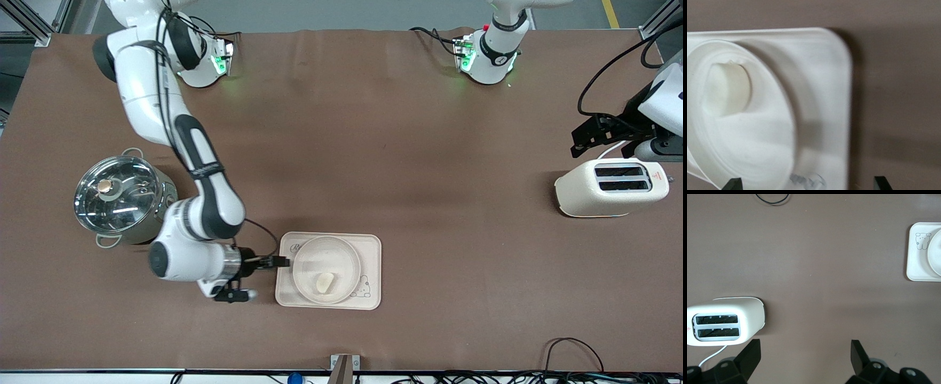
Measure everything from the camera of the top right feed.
> How far off is the bun at pixel (727, 88) from whoever took this picture, in cm?
roughly 24.5 cm
> Shift the hand to face the bun at pixel (727, 88): how much over and up or down, in cm?
9.2 cm to the left and 6.2 cm up
